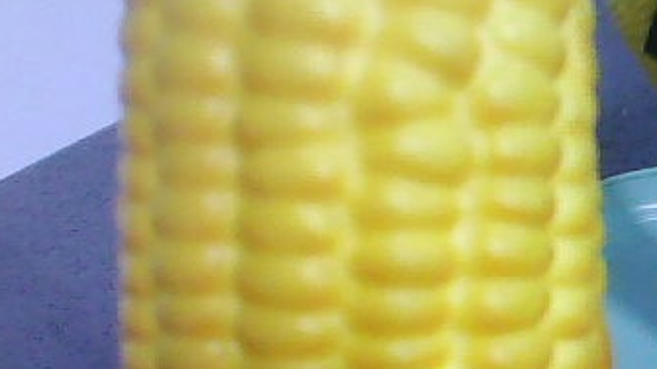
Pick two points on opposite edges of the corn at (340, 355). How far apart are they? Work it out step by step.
Physical size ≈ 4.2 cm
Opposite edges: (124, 355), (606, 355)
Apparent size = 606 − 124 = 482 px
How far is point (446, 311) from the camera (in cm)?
7.5
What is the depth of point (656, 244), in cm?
47.6
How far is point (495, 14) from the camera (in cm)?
7.5
